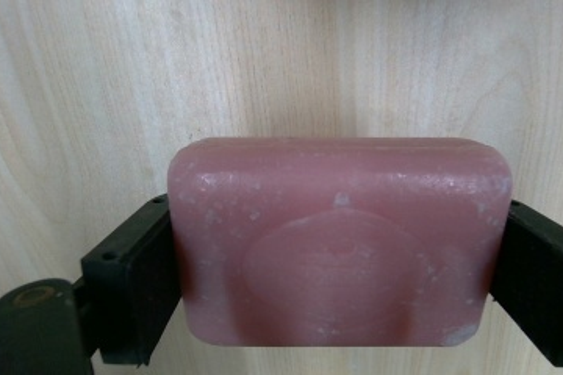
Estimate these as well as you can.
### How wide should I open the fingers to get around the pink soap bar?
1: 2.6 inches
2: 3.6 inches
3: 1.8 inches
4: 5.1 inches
3

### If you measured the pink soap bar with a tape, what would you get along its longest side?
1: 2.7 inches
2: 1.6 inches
1

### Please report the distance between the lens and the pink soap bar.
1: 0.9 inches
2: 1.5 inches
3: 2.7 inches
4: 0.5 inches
3

